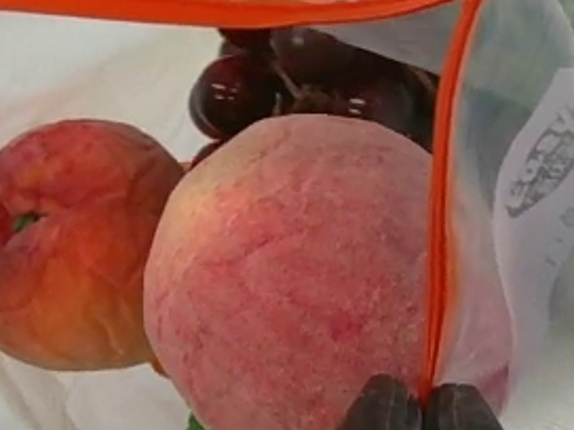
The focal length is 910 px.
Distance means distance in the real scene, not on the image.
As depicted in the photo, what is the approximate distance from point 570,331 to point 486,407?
212mm

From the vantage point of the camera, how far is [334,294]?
0.15 metres

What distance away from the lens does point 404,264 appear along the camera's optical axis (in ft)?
0.49

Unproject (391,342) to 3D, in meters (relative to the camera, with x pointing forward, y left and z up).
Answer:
(0.146, -0.017, -0.021)

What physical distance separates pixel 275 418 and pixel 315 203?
3.7cm

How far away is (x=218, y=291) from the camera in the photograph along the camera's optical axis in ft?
0.52

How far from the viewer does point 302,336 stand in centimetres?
15.0

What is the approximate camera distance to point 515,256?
16.2 centimetres

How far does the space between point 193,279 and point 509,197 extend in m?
0.06

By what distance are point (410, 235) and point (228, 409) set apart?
1.76 inches

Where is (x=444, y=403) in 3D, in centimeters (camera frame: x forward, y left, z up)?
(12.2, -2.2, -2.6)

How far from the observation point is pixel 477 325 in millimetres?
147

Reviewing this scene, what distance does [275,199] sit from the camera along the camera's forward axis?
0.16 m

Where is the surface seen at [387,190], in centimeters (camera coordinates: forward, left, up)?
(15.5, -1.7, 0.4)

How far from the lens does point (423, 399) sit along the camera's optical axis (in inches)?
5.07

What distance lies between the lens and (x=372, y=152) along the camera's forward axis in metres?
0.16

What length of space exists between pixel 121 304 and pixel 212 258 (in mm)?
59
